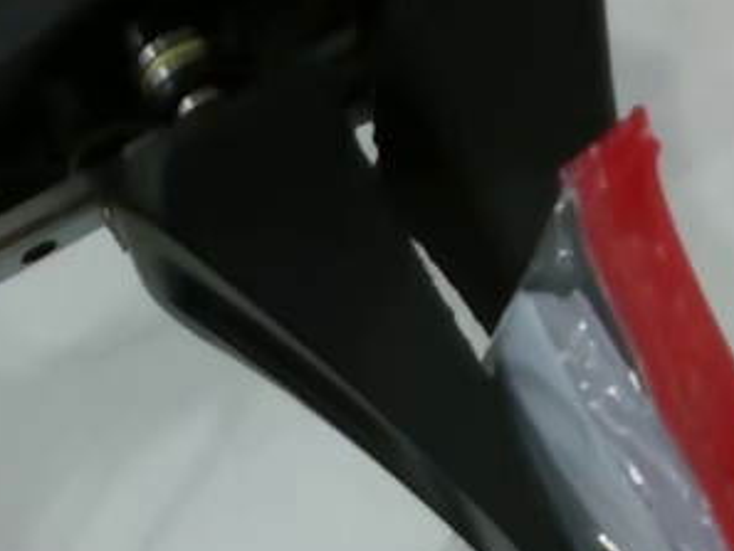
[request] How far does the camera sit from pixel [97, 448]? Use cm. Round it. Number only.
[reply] 38
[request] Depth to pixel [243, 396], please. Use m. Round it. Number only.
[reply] 0.37
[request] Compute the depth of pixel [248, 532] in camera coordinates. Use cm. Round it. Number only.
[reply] 34
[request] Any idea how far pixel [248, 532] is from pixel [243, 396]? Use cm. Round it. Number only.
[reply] 4
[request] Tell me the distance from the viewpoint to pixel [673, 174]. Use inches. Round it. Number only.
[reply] 13
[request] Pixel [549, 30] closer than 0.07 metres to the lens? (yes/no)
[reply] no
